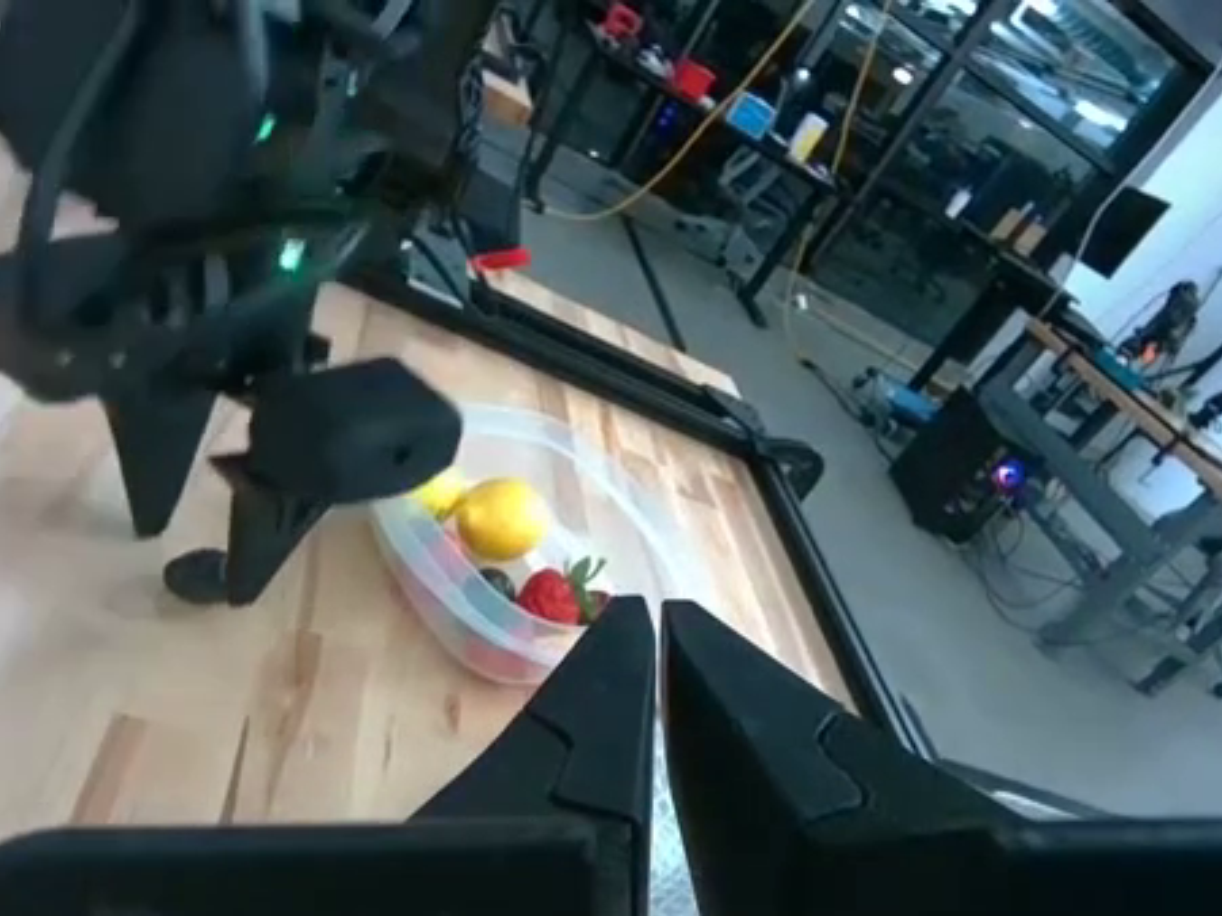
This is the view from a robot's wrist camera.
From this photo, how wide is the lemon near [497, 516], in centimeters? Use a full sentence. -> The true width of the lemon near [497, 516] is 4.9 centimeters.
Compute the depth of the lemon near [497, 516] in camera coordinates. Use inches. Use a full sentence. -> Seen from the camera, the lemon near [497, 516] lies at a depth of 18.0 inches.
